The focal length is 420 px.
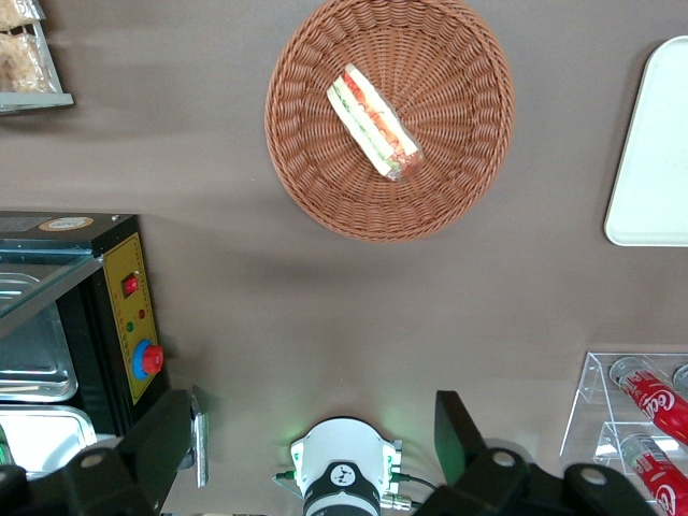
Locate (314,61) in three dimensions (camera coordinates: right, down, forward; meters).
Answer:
(-0.039, -0.244, 0.501)

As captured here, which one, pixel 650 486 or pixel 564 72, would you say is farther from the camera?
pixel 650 486

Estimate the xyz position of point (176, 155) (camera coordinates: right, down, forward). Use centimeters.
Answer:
(-23.2, -14.7, 56.5)

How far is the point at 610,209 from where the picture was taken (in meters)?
0.583

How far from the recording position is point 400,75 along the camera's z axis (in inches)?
20.14

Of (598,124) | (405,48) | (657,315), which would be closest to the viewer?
(405,48)

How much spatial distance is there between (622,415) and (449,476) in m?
0.764

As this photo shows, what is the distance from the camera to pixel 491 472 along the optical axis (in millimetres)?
99

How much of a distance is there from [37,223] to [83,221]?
0.185 feet

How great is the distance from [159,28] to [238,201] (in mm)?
229

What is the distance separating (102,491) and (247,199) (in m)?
0.524

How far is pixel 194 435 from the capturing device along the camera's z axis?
718 millimetres

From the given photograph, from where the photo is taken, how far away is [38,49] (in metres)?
0.477

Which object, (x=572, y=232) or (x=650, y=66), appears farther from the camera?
(x=572, y=232)

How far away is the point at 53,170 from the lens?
0.576 meters

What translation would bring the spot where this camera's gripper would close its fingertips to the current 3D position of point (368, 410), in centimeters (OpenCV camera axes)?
(4.9, 20.5, 56.7)

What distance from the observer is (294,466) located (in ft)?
2.574

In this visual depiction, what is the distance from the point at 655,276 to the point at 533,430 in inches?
13.01

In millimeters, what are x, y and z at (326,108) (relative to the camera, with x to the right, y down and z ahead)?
(-26, -197, 528)

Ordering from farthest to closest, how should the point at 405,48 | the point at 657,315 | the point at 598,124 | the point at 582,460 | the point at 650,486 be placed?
the point at 582,460 → the point at 657,315 → the point at 650,486 → the point at 598,124 → the point at 405,48

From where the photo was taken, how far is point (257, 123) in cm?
54.8

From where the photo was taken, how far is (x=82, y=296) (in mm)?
506

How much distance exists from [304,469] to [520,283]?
45.4 cm

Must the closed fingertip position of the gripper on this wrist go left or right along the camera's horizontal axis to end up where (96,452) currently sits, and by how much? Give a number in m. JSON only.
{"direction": "left", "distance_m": 0.053}

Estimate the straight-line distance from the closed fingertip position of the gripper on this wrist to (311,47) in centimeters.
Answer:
43.9

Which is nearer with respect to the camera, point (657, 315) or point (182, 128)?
point (182, 128)

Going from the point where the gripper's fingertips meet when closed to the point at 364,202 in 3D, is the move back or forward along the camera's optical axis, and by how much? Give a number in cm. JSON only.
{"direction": "forward", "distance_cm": 40.9}
